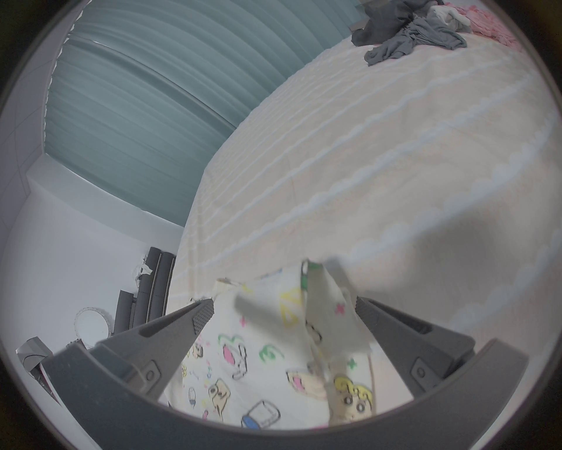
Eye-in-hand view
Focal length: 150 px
Relative to the camera, is point (395, 231) nearer than point (301, 250)? Answer in JSON.

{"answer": true}

If you measured straight from point (162, 299) to point (395, 231) with a ruler, what would you get? [centimeters] Answer in JSON.

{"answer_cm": 211.9}

I need the actual distance from point (345, 141) to point (388, 180), not the on-screen one. [centimeters] Answer in JSON.

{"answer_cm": 9.2}

how far away is point (388, 180) from the camera in this shot
[centimeters] Answer in JSON.

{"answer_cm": 12.1}

What depth does the camera see point (162, 299) at? [centimeters] Answer in JSON.

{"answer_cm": 138.4}

